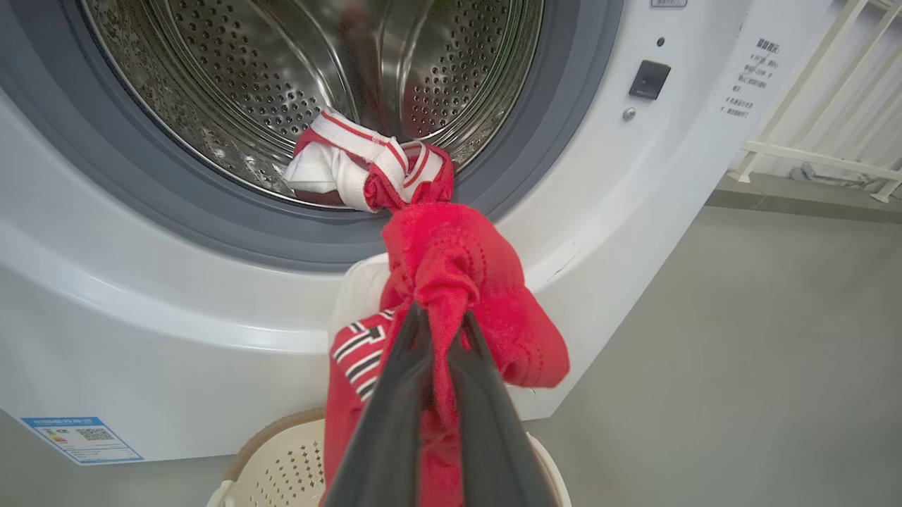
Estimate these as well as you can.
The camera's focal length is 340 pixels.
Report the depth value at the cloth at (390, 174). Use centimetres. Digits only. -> 25.4
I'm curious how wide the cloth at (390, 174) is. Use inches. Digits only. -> 2.4
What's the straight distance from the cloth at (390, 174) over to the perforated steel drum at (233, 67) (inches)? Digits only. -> 16.1
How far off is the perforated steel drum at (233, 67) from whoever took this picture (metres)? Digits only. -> 0.474
